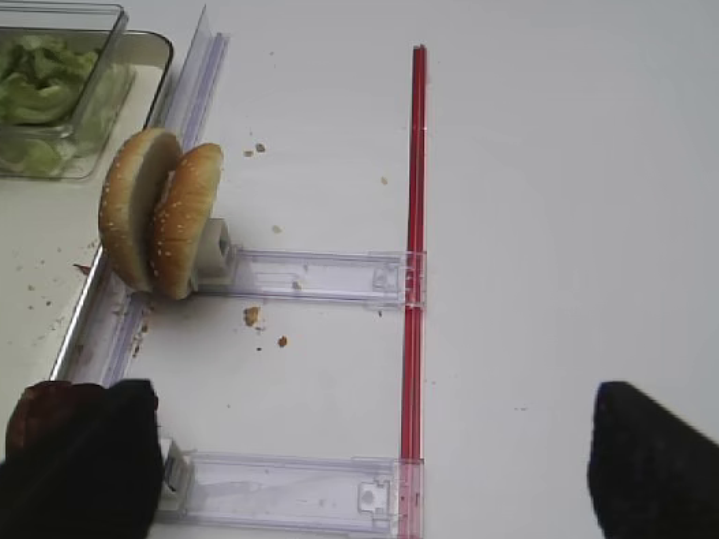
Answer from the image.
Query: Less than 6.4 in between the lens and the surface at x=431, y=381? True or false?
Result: false
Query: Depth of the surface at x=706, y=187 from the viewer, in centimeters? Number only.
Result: 44.9
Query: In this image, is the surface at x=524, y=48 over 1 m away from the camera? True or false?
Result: false
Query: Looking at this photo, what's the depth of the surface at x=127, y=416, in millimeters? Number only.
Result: 106
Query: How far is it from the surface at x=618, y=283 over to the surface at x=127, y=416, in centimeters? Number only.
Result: 35.6
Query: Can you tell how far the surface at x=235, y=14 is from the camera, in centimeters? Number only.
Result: 56.7
